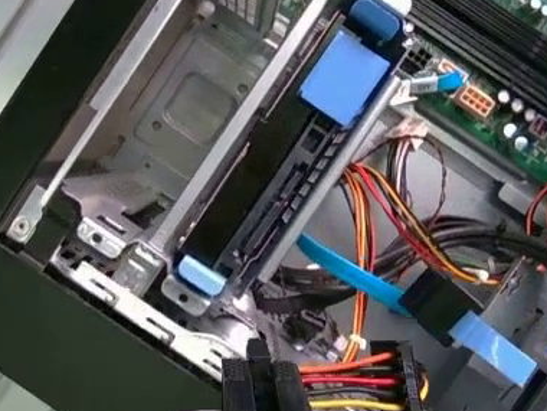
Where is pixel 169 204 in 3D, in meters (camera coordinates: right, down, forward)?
(-0.061, -0.001, 0.330)

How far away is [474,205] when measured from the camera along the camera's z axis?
35.4 cm

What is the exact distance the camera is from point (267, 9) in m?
0.267

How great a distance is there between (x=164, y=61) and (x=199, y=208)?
16.6 centimetres

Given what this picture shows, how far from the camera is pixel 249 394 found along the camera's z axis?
0.129 meters

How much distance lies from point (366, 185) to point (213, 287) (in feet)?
0.506

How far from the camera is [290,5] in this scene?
24.5 cm

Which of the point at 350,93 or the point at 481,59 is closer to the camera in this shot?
the point at 350,93

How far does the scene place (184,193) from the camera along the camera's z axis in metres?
0.197

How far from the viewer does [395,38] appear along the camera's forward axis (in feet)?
0.638

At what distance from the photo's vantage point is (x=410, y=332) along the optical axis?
0.363 m

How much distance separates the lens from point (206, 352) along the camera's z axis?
0.615 ft

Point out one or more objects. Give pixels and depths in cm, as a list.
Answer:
- drive cage [180, 100]: 34.0 cm
- power connector [408, 382]: 17.7 cm
- blue data ribbon [374, 284]: 23.9 cm
- disk [285, 165]: 19.8 cm

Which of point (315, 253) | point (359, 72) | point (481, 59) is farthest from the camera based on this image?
point (481, 59)

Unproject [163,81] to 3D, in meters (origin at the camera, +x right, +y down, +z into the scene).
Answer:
(-0.067, -0.075, 0.338)

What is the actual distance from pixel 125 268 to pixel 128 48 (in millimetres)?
76

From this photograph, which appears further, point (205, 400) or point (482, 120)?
point (482, 120)
